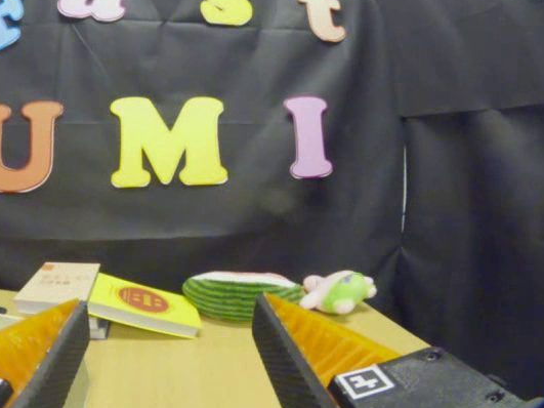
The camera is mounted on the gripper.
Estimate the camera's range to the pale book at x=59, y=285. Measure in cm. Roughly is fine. 64
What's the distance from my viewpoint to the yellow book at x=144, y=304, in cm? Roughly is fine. 69
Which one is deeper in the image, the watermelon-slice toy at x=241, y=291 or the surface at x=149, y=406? watermelon-slice toy at x=241, y=291
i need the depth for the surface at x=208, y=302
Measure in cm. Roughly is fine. 77
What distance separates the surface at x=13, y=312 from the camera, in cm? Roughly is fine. 61
